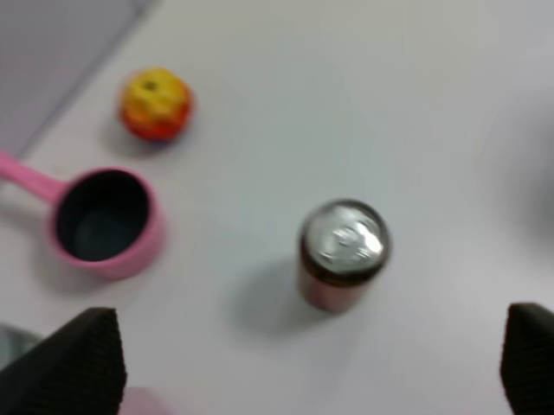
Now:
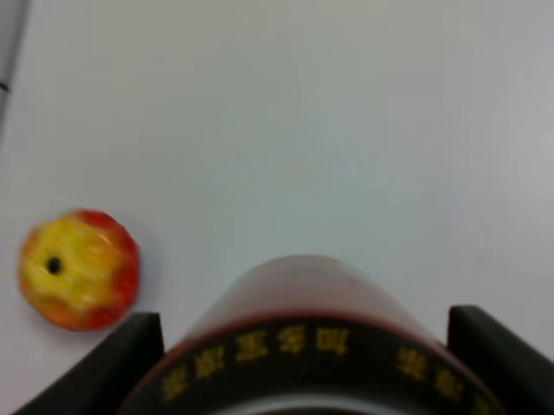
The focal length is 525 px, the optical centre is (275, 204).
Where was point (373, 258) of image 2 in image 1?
[359, 150]
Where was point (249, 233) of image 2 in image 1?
[288, 121]
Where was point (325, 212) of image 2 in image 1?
[337, 119]
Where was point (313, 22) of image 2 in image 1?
[357, 21]
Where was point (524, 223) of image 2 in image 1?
[451, 149]
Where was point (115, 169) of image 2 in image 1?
[216, 69]
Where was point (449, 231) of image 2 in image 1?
[407, 145]
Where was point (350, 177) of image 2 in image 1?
[357, 104]
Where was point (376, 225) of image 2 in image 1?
[366, 133]
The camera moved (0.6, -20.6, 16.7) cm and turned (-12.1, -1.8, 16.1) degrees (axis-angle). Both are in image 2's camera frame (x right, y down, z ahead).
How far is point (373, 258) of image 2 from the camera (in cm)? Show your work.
Match in image 1: (359, 150)
Lens distortion: small
With the camera's turn undone = (359, 150) rotated by (12.1, 1.8, -16.1) degrees = (345, 9)
Disparity in y = 9 - 258 = -249 px
Pixels from centre = 9 - 204 = -195 px
Depth = (focal length · move down - pixels from centre · move ahead) / disparity = (525 · (-20.6) - (-195) · 16.7) / (-249) = (-10815 - (-3256.5)) / (-249) = -7558.5 / (-249) = 30.4 cm
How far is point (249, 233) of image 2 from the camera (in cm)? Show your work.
Match in image 1: (288, 121)
Lens distortion: small
With the camera's turn undone = (288, 121) rotated by (12.1, 1.8, -16.1) degrees = (265, 0)
Disparity in y = 0 - 233 = -233 px
Pixels from centre = 0 - 204 = -204 px
Depth = (focal length · move down - pixels from centre · move ahead) / disparity = (525 · (-20.6) - (-204) · 16.7) / (-233) = (-10815 - (-3406.8)) / (-233) = -7408.2 / (-233) = 31.8 cm
